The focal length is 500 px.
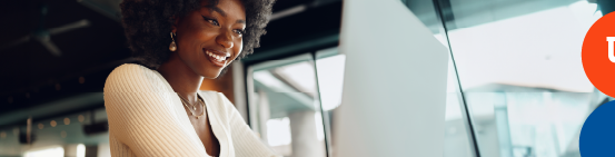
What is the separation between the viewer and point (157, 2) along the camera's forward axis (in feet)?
3.47

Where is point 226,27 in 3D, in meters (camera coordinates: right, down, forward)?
(-0.16, -0.10, 0.96)

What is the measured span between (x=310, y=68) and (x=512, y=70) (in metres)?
2.77

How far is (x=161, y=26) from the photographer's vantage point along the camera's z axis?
1071 millimetres

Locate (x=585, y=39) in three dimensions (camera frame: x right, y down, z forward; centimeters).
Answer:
(101, -15, 192)

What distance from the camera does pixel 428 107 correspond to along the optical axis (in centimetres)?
56

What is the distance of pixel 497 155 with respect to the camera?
223 centimetres

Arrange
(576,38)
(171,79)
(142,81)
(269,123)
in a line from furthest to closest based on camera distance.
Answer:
(269,123) → (576,38) → (171,79) → (142,81)

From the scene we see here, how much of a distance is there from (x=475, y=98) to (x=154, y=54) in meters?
1.72

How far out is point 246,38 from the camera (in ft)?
4.01

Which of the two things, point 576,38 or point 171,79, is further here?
point 576,38

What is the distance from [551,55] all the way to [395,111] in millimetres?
2267

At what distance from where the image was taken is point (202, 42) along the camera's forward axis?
942 mm

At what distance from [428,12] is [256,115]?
3.31 meters

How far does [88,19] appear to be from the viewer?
4914 millimetres

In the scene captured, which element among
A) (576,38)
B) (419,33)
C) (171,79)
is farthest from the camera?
(576,38)

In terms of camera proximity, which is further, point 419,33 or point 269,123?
point 269,123

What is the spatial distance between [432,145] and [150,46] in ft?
2.34

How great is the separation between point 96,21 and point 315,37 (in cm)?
229

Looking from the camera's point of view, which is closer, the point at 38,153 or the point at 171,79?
the point at 171,79

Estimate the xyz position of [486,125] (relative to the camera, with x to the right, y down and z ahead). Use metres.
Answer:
(0.84, 0.22, 2.46)

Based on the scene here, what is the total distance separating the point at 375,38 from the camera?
1.43ft

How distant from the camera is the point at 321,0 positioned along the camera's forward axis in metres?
4.61
